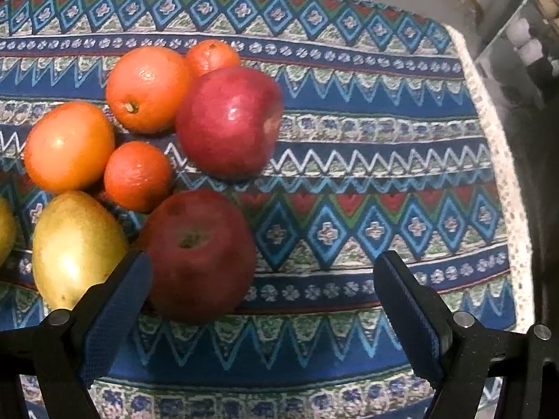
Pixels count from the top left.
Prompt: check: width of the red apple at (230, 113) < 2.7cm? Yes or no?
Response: no

